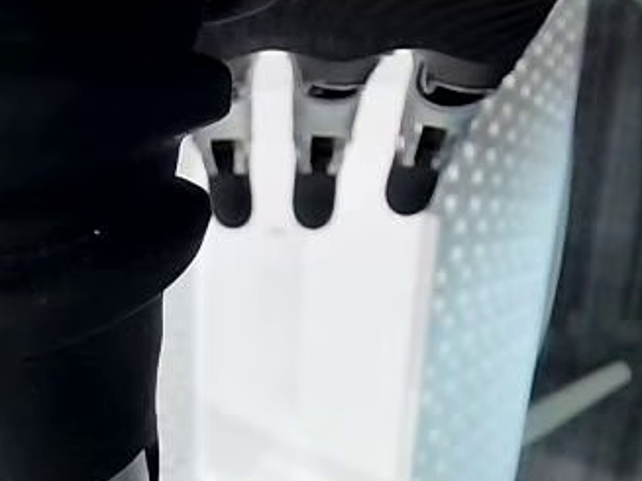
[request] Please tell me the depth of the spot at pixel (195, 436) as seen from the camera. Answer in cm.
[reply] 41.8 centimetres
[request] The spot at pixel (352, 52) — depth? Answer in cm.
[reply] 9.1 centimetres
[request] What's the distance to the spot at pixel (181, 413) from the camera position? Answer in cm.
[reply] 41.5 centimetres
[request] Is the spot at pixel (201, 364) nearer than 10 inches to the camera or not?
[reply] no
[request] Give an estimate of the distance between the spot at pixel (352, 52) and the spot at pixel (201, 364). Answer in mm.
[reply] 350 millimetres
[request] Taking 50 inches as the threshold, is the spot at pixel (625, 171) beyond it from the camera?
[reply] no
